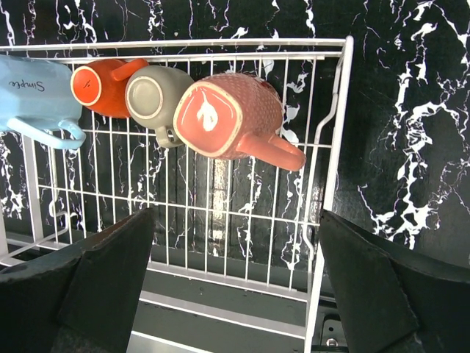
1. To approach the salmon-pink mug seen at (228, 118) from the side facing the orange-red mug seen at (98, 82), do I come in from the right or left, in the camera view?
left
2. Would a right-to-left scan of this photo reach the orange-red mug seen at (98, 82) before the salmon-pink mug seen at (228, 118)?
no
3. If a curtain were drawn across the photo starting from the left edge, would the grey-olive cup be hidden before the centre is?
yes
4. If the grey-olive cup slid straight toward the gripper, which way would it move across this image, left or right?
right
